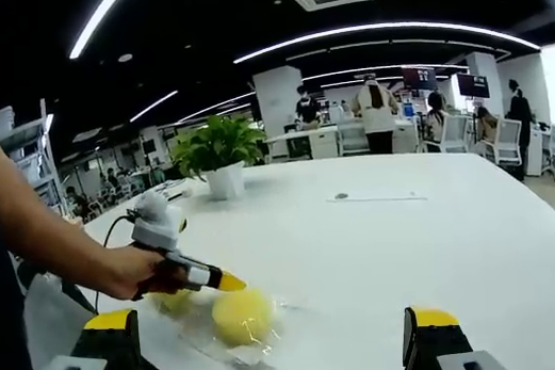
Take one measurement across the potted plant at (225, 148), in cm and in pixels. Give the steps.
True size ≈ 28.3 cm
Endpoints: (201, 179), (247, 121)
Apparent size = sqrt((247 - 201)^2 + (179 - 121)^2) = 74 px
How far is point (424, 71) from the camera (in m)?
2.107
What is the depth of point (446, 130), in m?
1.743
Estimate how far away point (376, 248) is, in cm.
37.4
